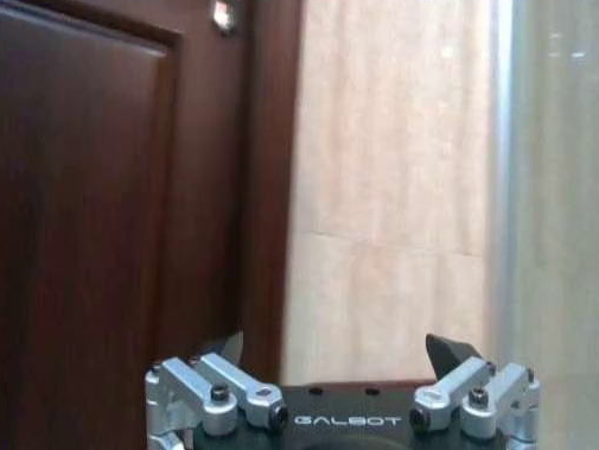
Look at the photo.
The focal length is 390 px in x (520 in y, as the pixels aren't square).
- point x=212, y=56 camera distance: 78 cm
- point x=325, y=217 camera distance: 74 cm
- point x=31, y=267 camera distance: 67 cm
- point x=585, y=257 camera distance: 97 cm
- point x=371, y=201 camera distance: 78 cm
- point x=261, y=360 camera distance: 68 cm
